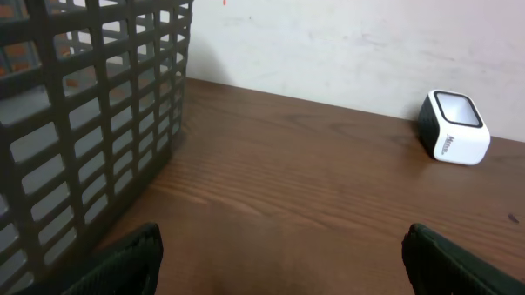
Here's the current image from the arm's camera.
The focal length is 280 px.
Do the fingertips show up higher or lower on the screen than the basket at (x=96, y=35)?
lower

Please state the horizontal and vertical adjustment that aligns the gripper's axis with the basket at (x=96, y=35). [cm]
11.4 cm to the left; 5.4 cm up

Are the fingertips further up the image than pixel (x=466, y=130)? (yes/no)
no

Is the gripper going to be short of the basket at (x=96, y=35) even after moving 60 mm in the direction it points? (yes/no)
yes

